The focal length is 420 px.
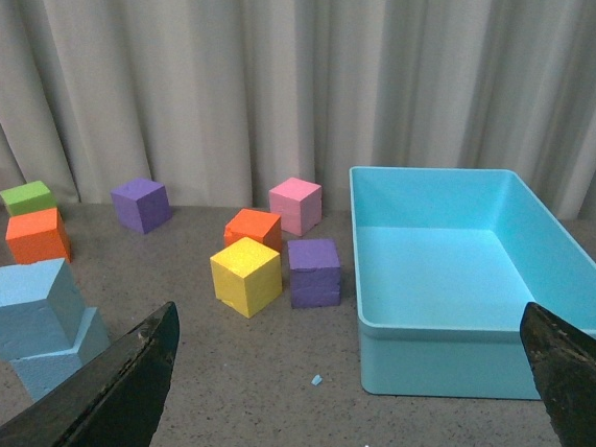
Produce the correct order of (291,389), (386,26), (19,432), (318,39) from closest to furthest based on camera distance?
(19,432), (291,389), (386,26), (318,39)

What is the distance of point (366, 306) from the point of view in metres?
0.496

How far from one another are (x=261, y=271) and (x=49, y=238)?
30.6cm

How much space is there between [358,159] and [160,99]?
334mm

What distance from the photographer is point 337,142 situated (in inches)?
27.54

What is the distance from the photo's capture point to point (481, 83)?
0.614 meters

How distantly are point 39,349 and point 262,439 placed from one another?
0.209 metres

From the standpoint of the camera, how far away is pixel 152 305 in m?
0.511

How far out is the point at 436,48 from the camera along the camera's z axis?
61.7 centimetres

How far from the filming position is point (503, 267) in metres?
0.555

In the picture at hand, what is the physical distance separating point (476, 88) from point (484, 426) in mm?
465

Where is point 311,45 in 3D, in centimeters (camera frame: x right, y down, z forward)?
(2.0, -25.9, 60.1)

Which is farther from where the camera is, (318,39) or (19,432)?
(318,39)

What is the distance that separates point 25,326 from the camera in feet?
1.140

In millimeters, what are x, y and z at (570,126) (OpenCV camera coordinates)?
(436, -155, 649)

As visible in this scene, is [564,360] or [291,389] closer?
[564,360]

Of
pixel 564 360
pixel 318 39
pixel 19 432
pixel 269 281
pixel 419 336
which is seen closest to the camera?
pixel 19 432

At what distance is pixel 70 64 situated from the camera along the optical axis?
0.596 meters

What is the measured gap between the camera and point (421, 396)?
389mm

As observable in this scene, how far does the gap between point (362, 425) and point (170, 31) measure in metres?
0.559

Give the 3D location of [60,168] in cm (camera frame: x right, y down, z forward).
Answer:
(-40.5, -9.4, 71.1)

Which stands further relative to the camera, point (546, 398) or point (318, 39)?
point (318, 39)

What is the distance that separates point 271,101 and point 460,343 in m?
0.460
